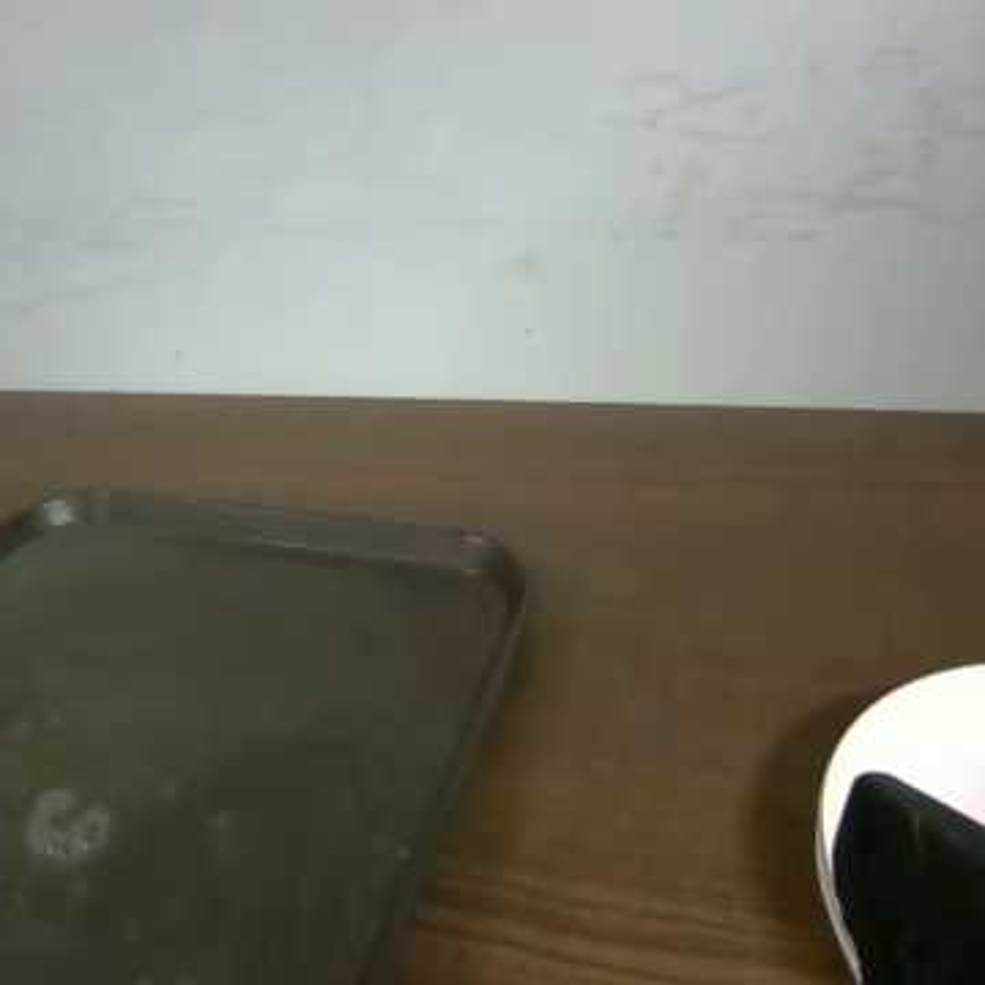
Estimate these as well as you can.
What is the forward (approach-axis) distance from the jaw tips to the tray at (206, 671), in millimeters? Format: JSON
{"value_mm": 249}
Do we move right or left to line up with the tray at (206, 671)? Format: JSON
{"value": "left"}
